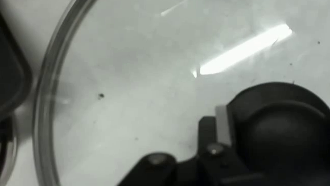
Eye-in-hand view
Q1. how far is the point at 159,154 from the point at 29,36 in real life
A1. 137 mm

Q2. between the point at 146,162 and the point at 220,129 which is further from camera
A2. the point at 220,129

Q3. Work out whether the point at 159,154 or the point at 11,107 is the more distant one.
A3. the point at 11,107

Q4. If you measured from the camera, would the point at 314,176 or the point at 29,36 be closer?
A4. the point at 314,176

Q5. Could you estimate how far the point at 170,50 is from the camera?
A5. 212 mm

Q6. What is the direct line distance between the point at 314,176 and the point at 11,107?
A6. 142 mm

